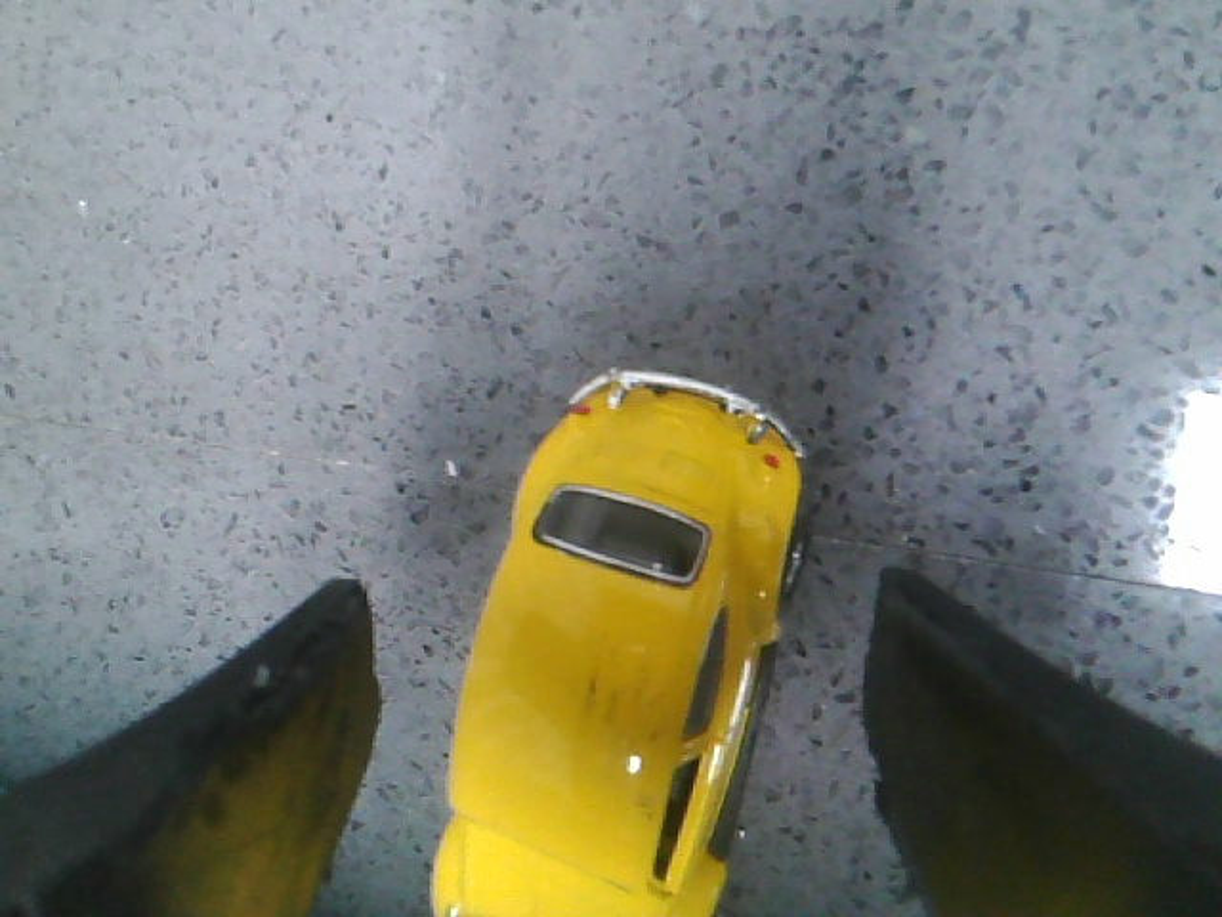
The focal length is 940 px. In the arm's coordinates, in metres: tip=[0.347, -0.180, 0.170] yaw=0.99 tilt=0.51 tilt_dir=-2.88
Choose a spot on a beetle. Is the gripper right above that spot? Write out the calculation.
Beetle: at (621, 669)
Spot straight below the gripper: (637, 666)
Offset right in the picture ~ -0.002 m
Offset up in the picture ~ 0.000 m
Picture right, in the arm's axes = (cos(yaw), sin(yaw)) = (cos(0.99), sin(0.99)) = (0.549, 0.836)
Picture up, in the arm's axes = (-sin(yaw), cos(yaw)) = (-0.836, 0.549)
Move = offset right * picture right + offset up * picture up = -0.002 * (0.549, 0.836) + 0.000 * (-0.836, 0.549) = (-0.001, -0.002) m
Goal = tip + move = (0.347, -0.180) + (-0.001, -0.002) = (0.346, -0.182) m
Length of the move = sqrt((-0.001)**2 + (-0.002)**2) = 0.002 m
Lined up (within 0.02 m)? 0.002 < 0.02, so yes
